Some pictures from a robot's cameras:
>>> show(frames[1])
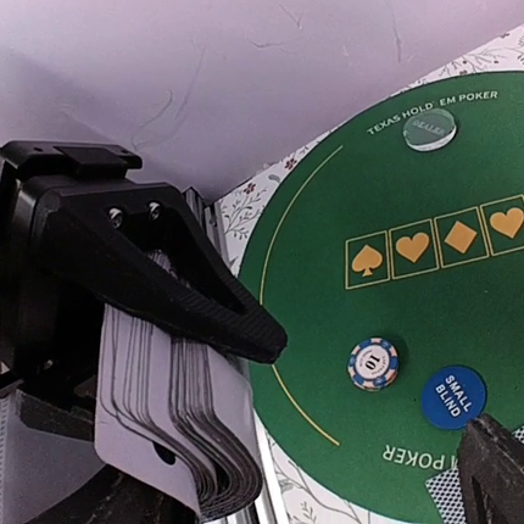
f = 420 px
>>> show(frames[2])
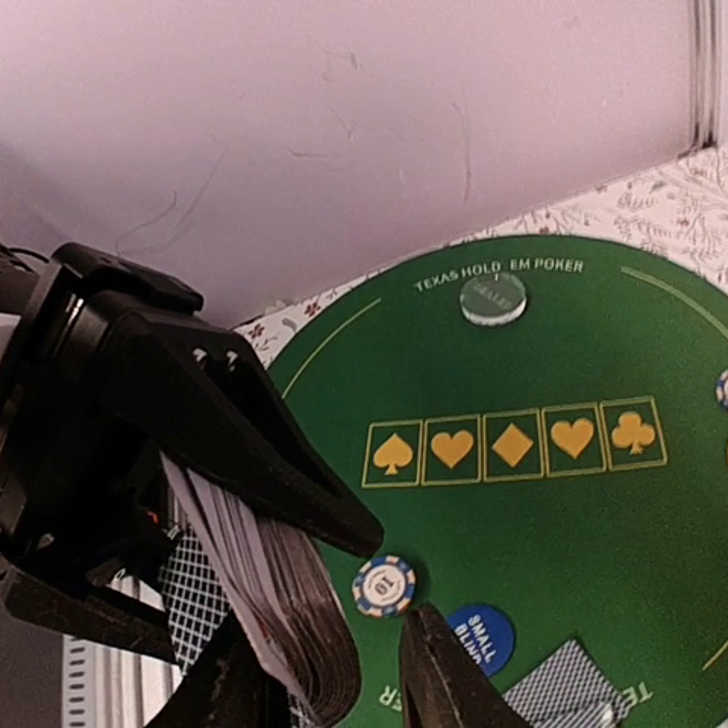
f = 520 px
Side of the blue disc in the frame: right.
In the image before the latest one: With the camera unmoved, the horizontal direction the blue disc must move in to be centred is left.
